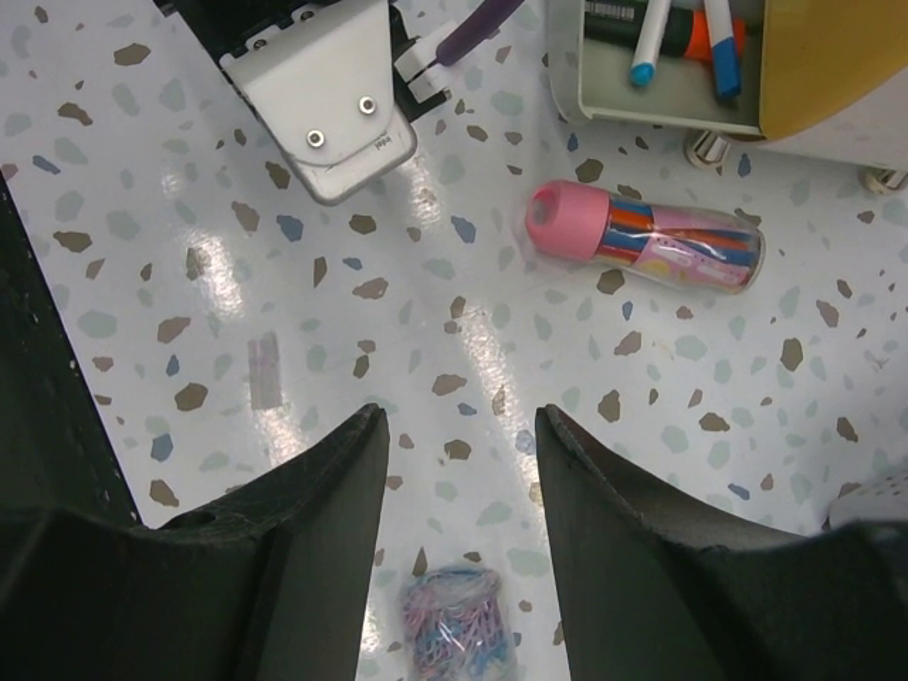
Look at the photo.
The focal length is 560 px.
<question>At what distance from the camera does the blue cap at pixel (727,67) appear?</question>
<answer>12.1 inches from the camera.</answer>
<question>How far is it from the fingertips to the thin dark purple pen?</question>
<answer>Estimated at 4.1 inches.</answer>
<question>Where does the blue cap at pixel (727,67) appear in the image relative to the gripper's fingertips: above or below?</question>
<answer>In the image, the blue cap at pixel (727,67) is above the gripper's fingertips.</answer>
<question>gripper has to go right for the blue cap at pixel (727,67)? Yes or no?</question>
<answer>Yes</answer>
